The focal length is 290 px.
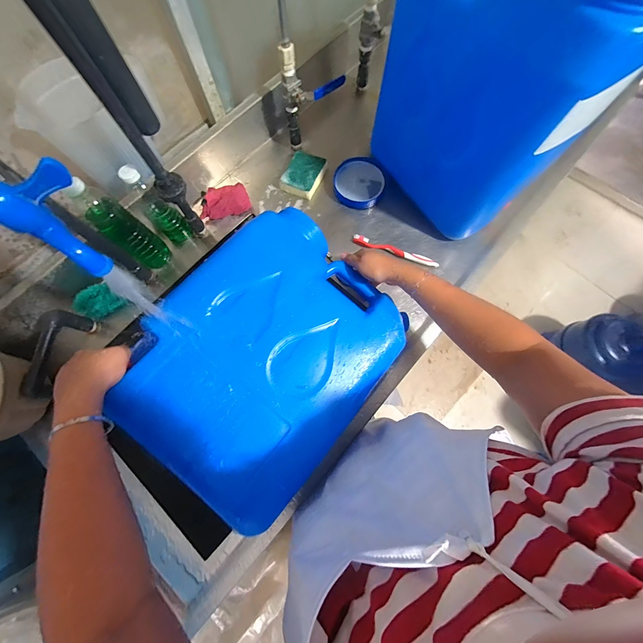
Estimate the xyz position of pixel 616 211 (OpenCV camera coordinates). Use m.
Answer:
(1.626, -0.605, 1.585)

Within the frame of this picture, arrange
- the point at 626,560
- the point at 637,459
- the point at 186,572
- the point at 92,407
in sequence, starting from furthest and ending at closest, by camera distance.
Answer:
the point at 186,572 → the point at 92,407 → the point at 637,459 → the point at 626,560

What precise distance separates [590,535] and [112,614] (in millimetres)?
355

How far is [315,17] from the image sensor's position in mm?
683

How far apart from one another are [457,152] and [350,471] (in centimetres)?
52.2

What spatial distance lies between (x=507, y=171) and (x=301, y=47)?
0.623 metres

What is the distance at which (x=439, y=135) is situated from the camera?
48.6cm

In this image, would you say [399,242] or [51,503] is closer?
[51,503]

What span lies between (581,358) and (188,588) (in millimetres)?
1445

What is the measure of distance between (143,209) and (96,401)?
1.309ft

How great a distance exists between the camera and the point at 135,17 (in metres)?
0.497

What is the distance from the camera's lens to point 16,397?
49.7 centimetres

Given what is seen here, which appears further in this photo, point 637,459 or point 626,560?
point 637,459

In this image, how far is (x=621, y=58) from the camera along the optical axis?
28.7 cm

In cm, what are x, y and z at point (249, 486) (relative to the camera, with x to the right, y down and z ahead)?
(-8.9, 20.3, 35.4)

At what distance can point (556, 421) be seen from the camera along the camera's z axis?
256mm

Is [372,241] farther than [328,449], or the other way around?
[372,241]

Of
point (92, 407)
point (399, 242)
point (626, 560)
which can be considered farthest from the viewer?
point (399, 242)

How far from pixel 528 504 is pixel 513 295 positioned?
1607 millimetres

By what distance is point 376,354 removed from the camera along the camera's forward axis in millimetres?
423

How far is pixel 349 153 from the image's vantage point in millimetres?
937

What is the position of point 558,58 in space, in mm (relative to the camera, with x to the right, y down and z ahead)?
(252, -280, 305)

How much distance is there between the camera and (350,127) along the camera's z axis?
2.905 feet
